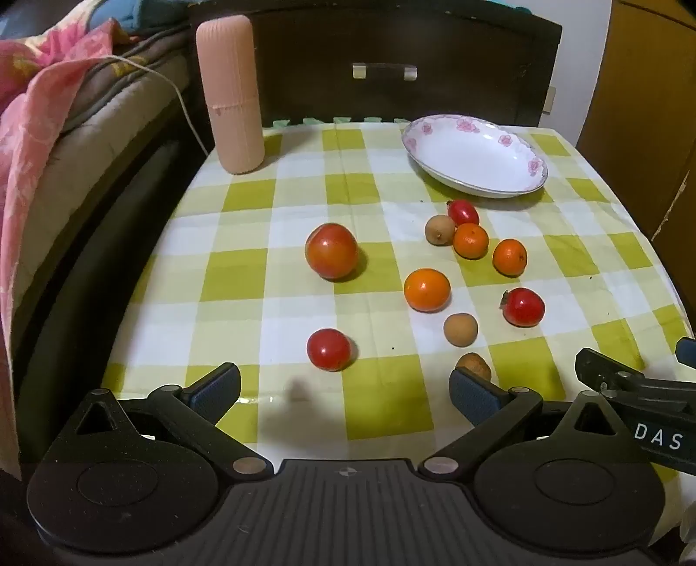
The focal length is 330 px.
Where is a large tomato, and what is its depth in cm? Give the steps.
Position in the image: (331, 251)
Endpoints: (313, 230), (350, 273)
Size in pixels = √((350 − 313)² + (273 − 230)²) = 57 px
Physical size ≈ 4.3 cm
Depth = focal length × physical size ÷ size in pixels = 330 × 4.3 ÷ 57 = 24.9 cm
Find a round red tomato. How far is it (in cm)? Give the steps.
Position in the image: (329, 348)
Endpoints: (310, 335), (349, 365)
Size in pixels = √((349 − 310)² + (365 − 335)²) = 49 px
Physical size ≈ 3.2 cm
Depth = focal length × physical size ÷ size in pixels = 330 × 3.2 ÷ 49 = 21.6 cm
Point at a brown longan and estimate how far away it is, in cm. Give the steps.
Position in the image: (440, 230)
Endpoints: (439, 214), (439, 246)
Size in pixels = 246 − 214 = 32 px
Physical size ≈ 2.8 cm
Depth = focal length × physical size ÷ size in pixels = 330 × 2.8 ÷ 32 = 28.9 cm
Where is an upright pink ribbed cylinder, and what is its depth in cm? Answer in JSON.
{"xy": [231, 94], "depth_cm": 27.2}
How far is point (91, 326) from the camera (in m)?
0.208
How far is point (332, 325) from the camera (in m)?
0.239
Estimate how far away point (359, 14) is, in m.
0.314
